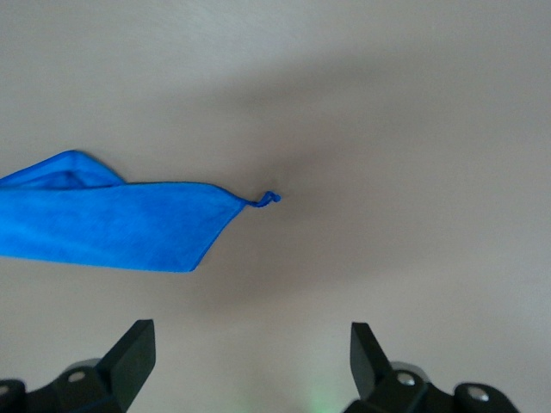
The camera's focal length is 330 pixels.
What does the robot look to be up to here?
It's probably about to pick up or fold the blue cloth.
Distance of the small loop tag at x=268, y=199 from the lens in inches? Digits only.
14.3
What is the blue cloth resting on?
A plain pale surface.
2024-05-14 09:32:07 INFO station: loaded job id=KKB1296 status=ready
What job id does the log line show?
KKB1296
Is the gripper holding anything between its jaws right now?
No, it's empty.
